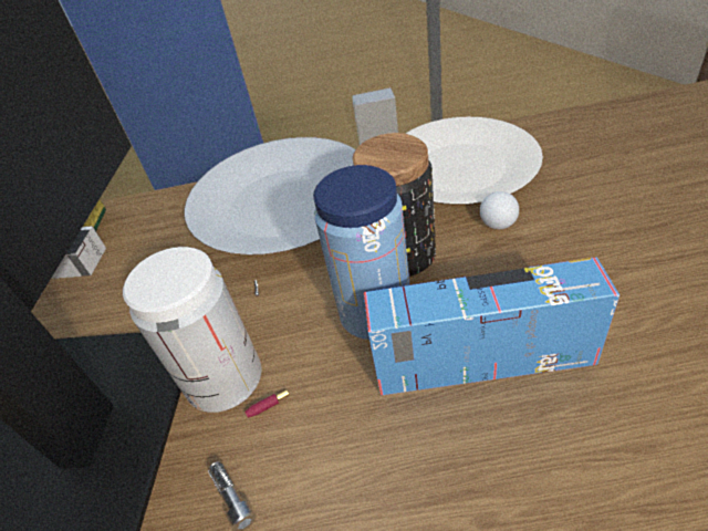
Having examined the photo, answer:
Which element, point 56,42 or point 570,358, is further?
point 56,42

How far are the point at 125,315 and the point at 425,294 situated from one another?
0.331 meters

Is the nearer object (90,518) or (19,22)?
(90,518)

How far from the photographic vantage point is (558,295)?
372mm

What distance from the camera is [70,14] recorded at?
5.969 feet

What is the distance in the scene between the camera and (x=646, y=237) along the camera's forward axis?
1.700ft

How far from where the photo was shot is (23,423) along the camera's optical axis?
36.4 cm

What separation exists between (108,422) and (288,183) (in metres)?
0.352

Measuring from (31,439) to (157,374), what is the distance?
110 millimetres

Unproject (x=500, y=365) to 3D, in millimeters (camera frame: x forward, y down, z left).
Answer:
(415, 80, -117)

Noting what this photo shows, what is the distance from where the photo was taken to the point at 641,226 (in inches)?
20.87

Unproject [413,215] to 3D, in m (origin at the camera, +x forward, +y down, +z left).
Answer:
(0.466, -0.045, -0.053)

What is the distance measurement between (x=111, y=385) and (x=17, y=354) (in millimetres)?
129

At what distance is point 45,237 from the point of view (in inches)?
16.69

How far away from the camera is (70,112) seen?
18.46 inches

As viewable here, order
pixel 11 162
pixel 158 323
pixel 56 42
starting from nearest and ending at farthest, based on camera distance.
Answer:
pixel 158 323 → pixel 11 162 → pixel 56 42

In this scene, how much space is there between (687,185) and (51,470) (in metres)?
0.671

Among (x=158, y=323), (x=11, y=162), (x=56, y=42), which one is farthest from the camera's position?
(x=56, y=42)

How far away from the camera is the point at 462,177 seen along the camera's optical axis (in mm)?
624

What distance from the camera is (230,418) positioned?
43.8cm

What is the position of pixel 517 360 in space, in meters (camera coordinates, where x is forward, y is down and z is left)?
(0.411, 0.075, -0.129)

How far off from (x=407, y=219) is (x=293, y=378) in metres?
0.174

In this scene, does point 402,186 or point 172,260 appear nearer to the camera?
point 172,260
